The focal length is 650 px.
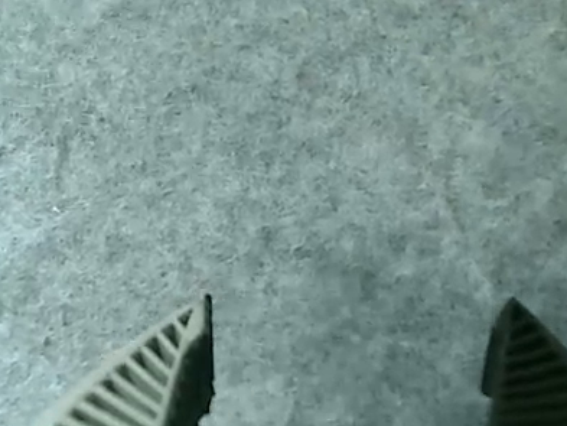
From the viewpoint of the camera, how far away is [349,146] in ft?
0.602

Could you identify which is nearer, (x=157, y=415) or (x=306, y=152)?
(x=157, y=415)

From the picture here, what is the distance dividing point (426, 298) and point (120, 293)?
0.277 ft

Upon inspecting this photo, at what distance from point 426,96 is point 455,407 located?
0.084 m

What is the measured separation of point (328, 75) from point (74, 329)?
0.335 ft

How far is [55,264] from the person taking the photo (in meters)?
0.188

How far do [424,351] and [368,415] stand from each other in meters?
0.022

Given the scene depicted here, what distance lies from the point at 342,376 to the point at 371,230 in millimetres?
40

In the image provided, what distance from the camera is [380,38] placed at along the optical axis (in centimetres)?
18.9

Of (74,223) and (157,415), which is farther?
(74,223)

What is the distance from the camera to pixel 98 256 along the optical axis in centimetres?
18.7

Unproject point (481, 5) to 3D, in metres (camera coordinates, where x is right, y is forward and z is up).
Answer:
(0.055, 0.185, 0.058)

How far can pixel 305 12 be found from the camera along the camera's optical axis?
19.5 centimetres

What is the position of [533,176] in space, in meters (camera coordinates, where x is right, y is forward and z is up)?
(0.066, 0.173, 0.010)

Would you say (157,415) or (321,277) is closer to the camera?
(157,415)

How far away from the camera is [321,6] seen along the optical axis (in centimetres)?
19.5

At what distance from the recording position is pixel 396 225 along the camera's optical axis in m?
0.176

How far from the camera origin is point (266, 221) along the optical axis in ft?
0.597

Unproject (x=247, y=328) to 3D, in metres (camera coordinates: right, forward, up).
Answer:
(-0.010, 0.175, -0.031)

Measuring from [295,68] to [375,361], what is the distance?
0.087m

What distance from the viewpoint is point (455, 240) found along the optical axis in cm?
17.3
